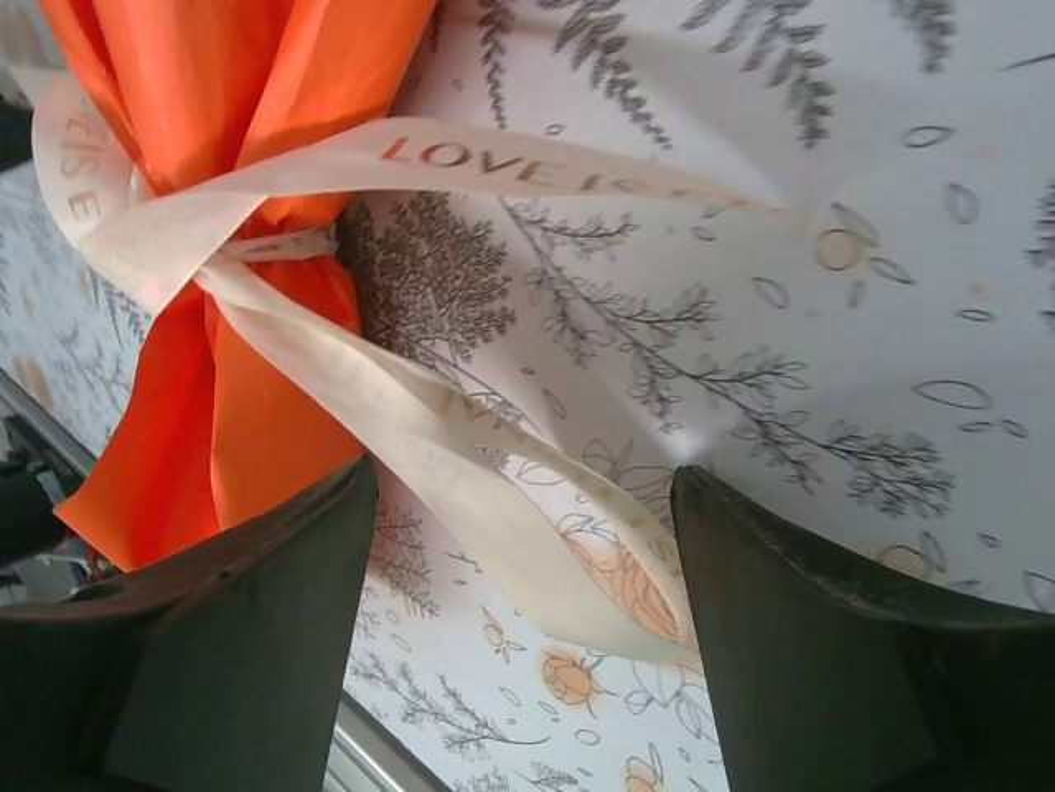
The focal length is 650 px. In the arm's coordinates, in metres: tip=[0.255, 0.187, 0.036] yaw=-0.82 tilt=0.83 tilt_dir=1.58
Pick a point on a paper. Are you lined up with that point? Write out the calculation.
Paper: pixel (215, 99)
Spot straight below the gripper: (582, 444)
Error right in the image ≈ -0.071 m
Error up in the image ≈ 0.082 m
Image right, in the arm's axes = (cos(yaw), sin(yaw)) = (cos(-0.82), sin(-0.82)) = (0.682, -0.731)
Image up, in the arm's axes = (-sin(yaw), cos(yaw)) = (0.731, 0.682)
Move = error right * image right + error up * image up = -0.071 * (0.682, -0.731) + 0.082 * (0.731, 0.682) = (0.012, 0.108) m
Target = tip + move = (0.255, 0.187) + (0.012, 0.108) = (0.267, 0.295) m
Distance to move = sqrt(0.012^2 + 0.108^2) = 0.109 m
Lined up (within 0.02 m)? 0.109 >= 0.02, so no
